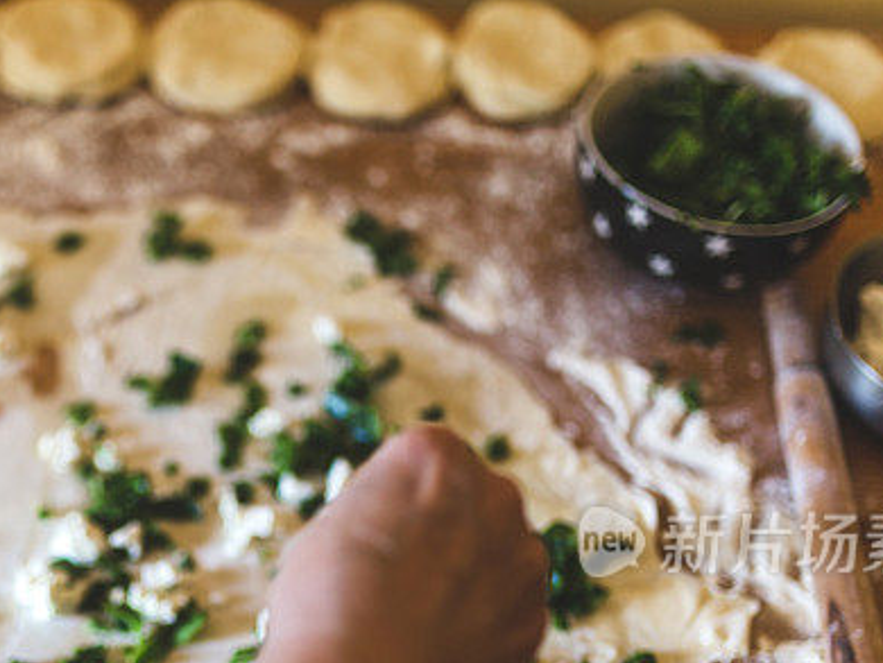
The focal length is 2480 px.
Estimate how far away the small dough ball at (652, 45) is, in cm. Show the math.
Opposite edges: (597, 67), (718, 39)
Actual span ≈ 6.3 cm
Span in pixels = √((718 − 597)² + (67 − 39)²) = 124 px
Depth = focal length × actual span ÷ span in pixels = 2480 × 6.3 ÷ 124 = 126.0 cm
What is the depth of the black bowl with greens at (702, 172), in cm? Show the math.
Opposite edges: (575, 172), (866, 172)
Actual span ≈ 13.7 cm
Span in pixels = 866 − 575 = 291 px
Depth = focal length × actual span ÷ span in pixels = 2480 × 13.7 ÷ 291 = 116.8 cm
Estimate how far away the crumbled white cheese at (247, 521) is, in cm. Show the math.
Opposite edges: (234, 492), (234, 558)
Actual span ≈ 3.0 cm
Span in pixels = 558 − 492 = 66 px
Depth = focal length × actual span ÷ span in pixels = 2480 × 3.0 ÷ 66 = 112.7 cm
